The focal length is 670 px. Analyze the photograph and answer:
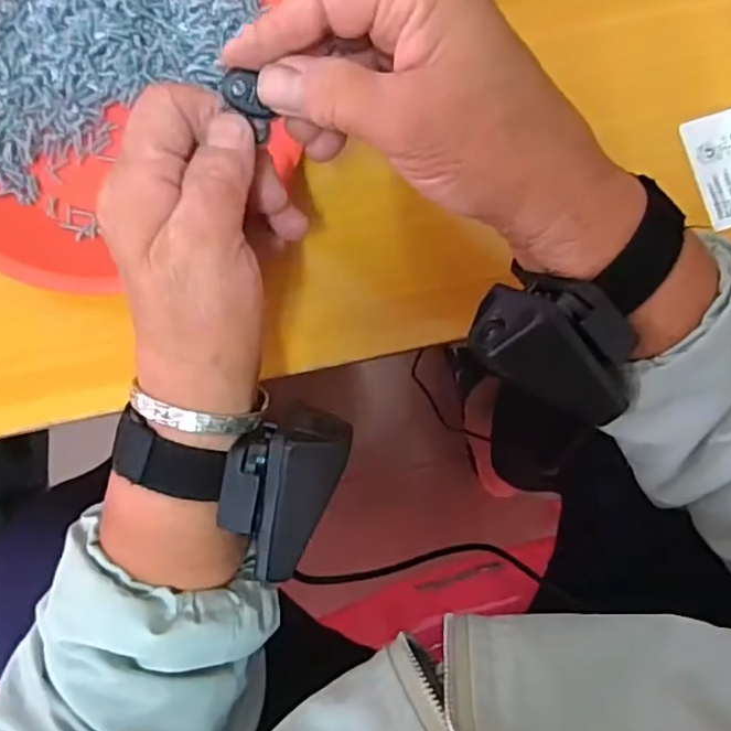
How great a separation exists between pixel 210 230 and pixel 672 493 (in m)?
0.220

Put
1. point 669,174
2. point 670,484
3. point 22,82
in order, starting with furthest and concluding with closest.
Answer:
point 669,174 → point 22,82 → point 670,484

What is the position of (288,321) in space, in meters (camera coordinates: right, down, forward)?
(-0.039, -0.022, 0.341)

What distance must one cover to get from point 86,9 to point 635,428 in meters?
0.324

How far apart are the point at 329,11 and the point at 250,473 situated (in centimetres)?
16.4

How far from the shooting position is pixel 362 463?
85.4cm

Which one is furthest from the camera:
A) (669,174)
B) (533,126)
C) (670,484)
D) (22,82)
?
(669,174)

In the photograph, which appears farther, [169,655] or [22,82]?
[22,82]

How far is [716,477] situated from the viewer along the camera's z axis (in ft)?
0.886

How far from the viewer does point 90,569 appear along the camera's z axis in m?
0.266

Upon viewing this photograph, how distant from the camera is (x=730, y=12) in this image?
1.195ft

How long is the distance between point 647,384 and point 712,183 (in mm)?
153

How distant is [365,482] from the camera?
2.800ft

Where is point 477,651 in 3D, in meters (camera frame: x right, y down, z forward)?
(0.042, 0.107, 0.248)

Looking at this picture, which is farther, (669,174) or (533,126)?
(669,174)

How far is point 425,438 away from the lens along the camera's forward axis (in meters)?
0.823

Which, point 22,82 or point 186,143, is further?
point 22,82

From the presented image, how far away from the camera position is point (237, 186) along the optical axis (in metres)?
0.241

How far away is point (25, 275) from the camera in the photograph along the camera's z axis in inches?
12.67

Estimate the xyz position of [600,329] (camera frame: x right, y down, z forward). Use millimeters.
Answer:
(85, -13, 244)

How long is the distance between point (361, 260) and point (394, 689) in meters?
0.251

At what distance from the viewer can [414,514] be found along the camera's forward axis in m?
0.833

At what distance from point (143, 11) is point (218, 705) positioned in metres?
0.327
